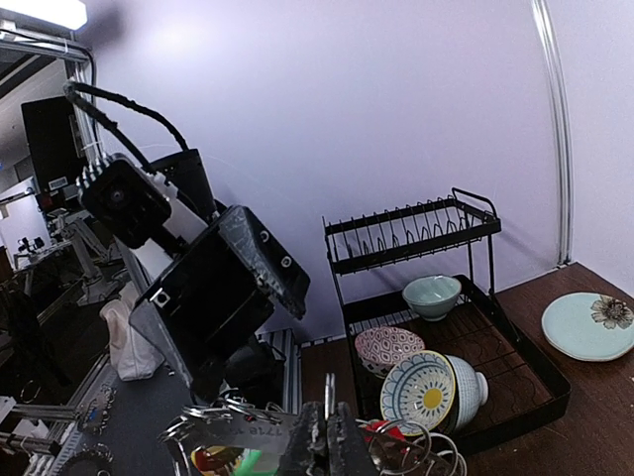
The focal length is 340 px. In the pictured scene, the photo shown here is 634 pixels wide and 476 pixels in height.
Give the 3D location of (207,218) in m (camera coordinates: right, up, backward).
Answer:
(-0.090, 0.013, -0.255)

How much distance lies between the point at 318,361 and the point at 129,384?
1.502 feet

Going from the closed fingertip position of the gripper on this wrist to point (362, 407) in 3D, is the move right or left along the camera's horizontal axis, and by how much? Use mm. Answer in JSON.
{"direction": "right", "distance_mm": 62}

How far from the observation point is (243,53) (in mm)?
561

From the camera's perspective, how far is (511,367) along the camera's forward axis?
455 millimetres

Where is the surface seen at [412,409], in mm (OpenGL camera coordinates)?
(132, -251, -431)

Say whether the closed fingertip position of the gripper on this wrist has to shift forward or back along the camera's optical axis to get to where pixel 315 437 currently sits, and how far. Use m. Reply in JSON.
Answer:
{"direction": "back", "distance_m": 0.019}

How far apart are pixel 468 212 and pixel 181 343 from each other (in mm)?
538

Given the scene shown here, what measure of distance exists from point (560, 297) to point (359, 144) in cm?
51.0

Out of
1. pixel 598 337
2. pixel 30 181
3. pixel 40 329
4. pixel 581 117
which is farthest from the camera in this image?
pixel 30 181

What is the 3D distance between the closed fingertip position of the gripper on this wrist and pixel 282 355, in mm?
589

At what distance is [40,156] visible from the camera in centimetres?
56.0

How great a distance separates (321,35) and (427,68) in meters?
0.218

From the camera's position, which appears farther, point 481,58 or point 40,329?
point 40,329

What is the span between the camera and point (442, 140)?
0.635m

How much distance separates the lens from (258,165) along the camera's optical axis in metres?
0.628

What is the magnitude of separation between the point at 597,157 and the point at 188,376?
80.2cm

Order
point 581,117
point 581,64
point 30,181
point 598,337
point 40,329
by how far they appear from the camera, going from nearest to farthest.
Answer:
point 598,337, point 581,64, point 581,117, point 40,329, point 30,181

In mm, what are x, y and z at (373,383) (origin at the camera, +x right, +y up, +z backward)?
(88, -249, -526)

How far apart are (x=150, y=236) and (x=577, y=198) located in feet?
2.805

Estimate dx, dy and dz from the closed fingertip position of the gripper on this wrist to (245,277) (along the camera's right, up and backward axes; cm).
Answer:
(-5.0, 2.8, -11.8)

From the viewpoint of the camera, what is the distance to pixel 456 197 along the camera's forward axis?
2.051ft

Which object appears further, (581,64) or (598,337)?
(581,64)

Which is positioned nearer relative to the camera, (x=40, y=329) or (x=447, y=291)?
(x=447, y=291)

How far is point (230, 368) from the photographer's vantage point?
47.0cm

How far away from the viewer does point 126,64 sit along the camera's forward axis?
542 mm

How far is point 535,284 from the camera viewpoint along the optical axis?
2.142 ft
